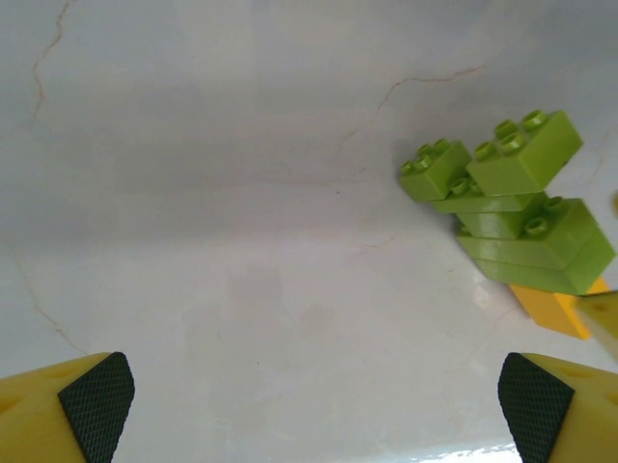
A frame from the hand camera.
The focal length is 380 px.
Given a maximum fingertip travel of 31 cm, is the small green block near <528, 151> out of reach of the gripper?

No

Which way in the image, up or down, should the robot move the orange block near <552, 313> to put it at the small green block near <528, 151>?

Up

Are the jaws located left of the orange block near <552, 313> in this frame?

Yes

